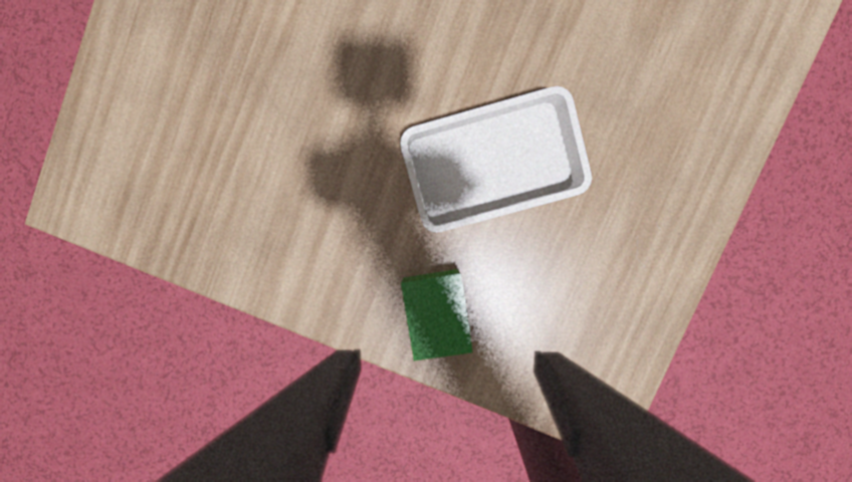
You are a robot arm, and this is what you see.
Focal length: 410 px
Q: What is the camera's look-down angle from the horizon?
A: 85°
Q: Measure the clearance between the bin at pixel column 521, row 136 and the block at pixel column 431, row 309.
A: 0.032 m
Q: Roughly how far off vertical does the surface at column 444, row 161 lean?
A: 90°
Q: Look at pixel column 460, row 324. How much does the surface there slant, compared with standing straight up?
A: 90°
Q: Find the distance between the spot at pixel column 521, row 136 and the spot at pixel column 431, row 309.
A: 0.142 m
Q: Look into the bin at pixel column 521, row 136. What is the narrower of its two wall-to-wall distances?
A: 0.065 m
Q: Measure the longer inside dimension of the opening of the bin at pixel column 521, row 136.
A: 0.110 m
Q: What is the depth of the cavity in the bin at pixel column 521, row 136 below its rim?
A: 0.025 m
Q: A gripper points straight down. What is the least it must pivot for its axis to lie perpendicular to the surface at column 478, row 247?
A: 0°
